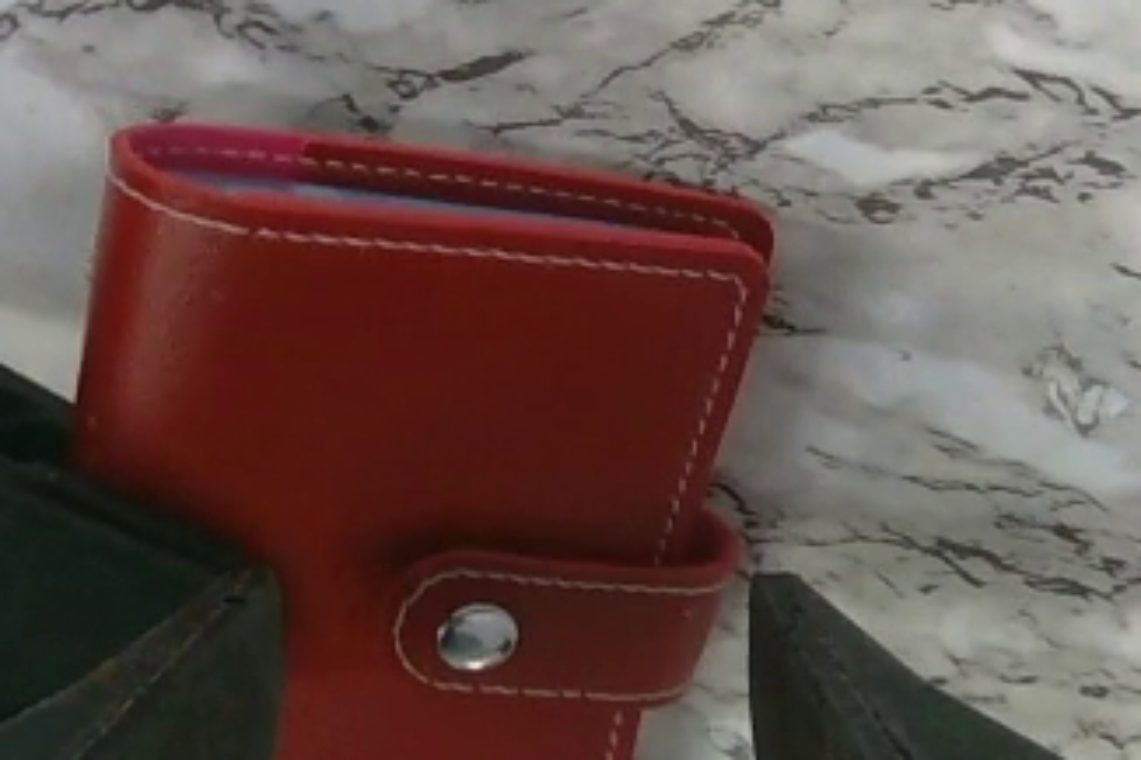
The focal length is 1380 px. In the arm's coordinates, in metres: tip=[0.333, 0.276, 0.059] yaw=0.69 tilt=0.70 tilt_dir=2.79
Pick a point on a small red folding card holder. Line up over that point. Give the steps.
Small red folding card holder: pixel (432, 372)
Going straight down, the gripper lands at: (562, 561)
Offset right in the picture ≈ -0.009 m
Offset up in the picture ≈ 0.025 m
Picture right, in the arm's axes = (cos(yaw), sin(yaw)) = (cos(0.69), sin(0.69)) = (0.771, 0.637)
Picture up, in the arm's axes = (-sin(yaw), cos(yaw)) = (-0.637, 0.771)
Move = offset right * picture right + offset up * picture up = -0.009 * (0.771, 0.637) + 0.025 * (-0.637, 0.771) = (-0.023, 0.014) m
New position = tip + move = (0.333, 0.276) + (-0.023, 0.014) = (0.310, 0.290) m
Length of the move = sqrt((-0.023)^2 + 0.014^2) = 0.027 m
Lined up to begin with (within 0.02 m)? 0.027 >= 0.02, so no
